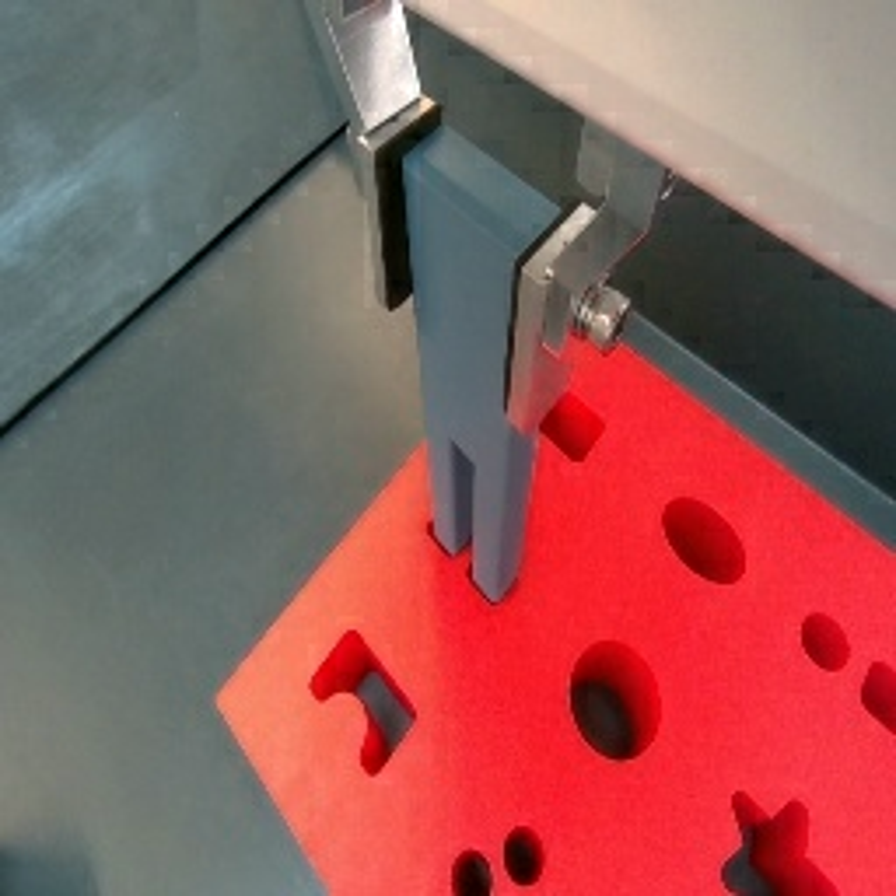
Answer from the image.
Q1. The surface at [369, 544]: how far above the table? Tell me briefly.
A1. It's 4.8 centimeters up.

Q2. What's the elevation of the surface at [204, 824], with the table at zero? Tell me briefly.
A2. It's 0.0 centimeters up.

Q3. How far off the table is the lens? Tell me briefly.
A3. The camera is at 27.5 centimeters.

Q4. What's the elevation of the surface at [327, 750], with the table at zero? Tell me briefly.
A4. Its height is 4.9 centimeters.

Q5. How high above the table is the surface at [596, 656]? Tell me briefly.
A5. Its height is 3.7 centimeters.

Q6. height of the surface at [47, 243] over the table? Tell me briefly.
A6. Its height is 4.4 centimeters.

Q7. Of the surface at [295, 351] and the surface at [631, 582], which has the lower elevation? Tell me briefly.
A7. The surface at [295, 351] is lower.

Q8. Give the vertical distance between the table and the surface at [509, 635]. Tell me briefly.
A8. It's 4.8 centimeters up.

